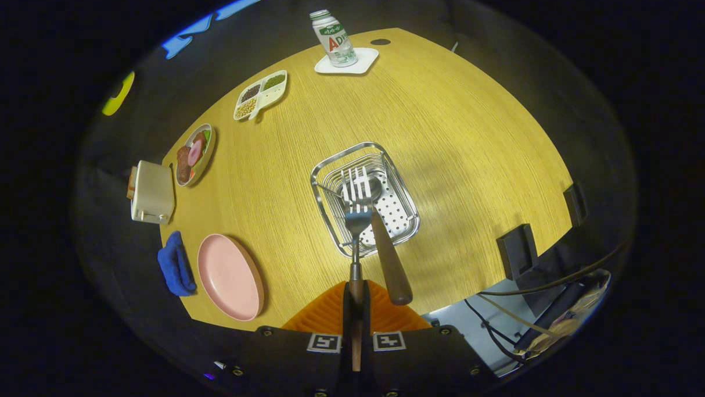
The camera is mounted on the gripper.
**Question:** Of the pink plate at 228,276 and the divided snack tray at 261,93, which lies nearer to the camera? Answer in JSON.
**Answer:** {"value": "pink plate"}

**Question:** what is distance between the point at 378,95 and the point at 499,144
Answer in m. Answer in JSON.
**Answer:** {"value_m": 0.237}

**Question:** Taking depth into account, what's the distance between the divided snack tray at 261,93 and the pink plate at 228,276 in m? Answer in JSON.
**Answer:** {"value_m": 0.498}

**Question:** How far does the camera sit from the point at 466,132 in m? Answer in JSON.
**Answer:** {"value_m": 0.246}

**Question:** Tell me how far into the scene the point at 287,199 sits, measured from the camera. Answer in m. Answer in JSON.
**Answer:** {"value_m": 0.300}

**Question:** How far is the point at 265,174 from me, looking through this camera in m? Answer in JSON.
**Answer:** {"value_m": 0.323}

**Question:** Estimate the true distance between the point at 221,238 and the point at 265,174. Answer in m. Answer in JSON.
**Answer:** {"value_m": 0.176}

